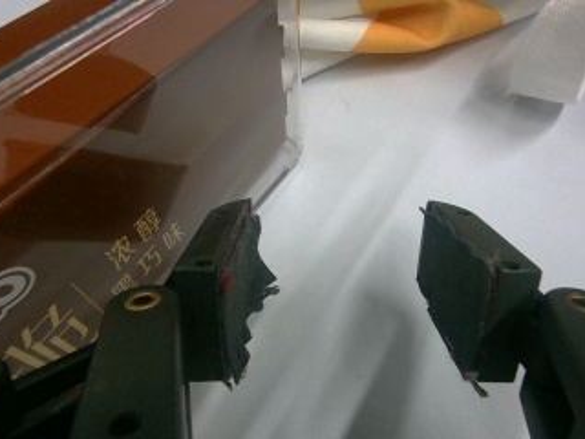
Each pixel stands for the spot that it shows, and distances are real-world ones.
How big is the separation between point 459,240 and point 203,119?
0.066m

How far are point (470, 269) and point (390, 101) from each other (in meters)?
0.112

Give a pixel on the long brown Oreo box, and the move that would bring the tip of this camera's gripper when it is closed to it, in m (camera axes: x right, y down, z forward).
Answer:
[52,183], offset (-0.055, -0.014, -0.042)

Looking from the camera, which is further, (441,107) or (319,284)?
(441,107)

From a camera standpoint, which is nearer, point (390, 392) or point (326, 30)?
point (390, 392)

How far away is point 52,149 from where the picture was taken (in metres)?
0.070

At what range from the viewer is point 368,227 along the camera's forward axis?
133mm

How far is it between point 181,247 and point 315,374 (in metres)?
0.049

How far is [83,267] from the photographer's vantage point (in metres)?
0.085

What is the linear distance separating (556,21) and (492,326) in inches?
4.45

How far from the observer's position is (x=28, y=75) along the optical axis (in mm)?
54

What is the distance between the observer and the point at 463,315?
0.076 meters

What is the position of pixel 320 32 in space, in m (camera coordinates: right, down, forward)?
(0.011, -0.075, 0.158)

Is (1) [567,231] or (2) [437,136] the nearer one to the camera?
(1) [567,231]

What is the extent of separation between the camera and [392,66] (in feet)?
0.595

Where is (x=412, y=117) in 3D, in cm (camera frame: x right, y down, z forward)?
(4.9, -4.2, 16.2)

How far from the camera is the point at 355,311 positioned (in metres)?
0.116

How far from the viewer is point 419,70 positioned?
0.179 m
